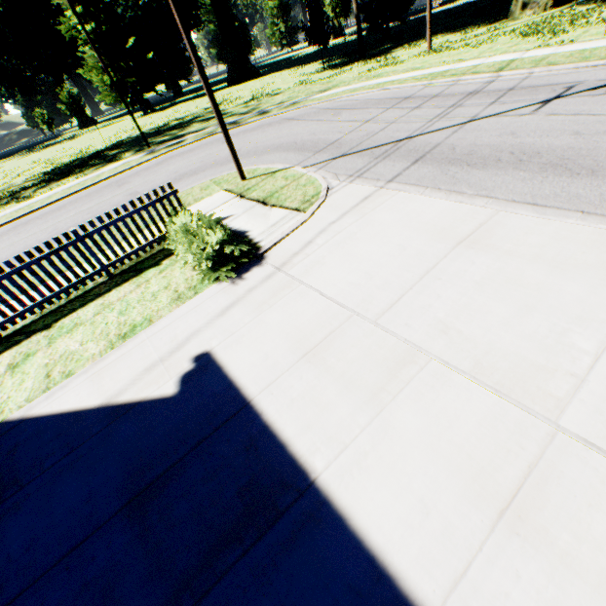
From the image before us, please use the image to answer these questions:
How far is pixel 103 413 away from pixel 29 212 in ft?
54.9

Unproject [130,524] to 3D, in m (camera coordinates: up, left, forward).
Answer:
(-2.22, 1.73, 3.14)

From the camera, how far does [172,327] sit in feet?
17.7

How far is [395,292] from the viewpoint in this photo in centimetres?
455

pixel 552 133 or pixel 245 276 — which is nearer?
pixel 245 276

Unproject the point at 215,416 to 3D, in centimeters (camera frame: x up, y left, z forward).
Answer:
(-139, 106, 382)

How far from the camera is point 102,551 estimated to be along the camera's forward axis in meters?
3.01

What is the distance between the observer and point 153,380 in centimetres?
457

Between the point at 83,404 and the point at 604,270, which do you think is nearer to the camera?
the point at 604,270

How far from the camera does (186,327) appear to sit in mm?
5300

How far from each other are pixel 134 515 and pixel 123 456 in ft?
2.58

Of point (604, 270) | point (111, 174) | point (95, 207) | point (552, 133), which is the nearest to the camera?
point (604, 270)

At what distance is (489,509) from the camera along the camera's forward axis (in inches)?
97.1

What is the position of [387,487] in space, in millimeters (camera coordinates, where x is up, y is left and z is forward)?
(-1648, -754, 2768)

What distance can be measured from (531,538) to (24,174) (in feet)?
135

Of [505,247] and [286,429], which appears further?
[505,247]

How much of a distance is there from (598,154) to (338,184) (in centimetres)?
518

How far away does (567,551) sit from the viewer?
218 centimetres

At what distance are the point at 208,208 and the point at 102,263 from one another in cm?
320

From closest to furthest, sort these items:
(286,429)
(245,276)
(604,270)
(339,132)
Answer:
(286,429) → (604,270) → (245,276) → (339,132)

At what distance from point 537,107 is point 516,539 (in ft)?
34.4

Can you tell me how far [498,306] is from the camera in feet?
12.6

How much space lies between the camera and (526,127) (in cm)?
764
